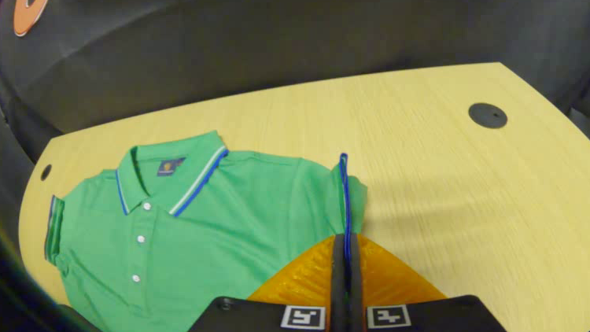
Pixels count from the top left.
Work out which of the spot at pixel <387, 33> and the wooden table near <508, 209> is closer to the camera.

the wooden table near <508, 209>

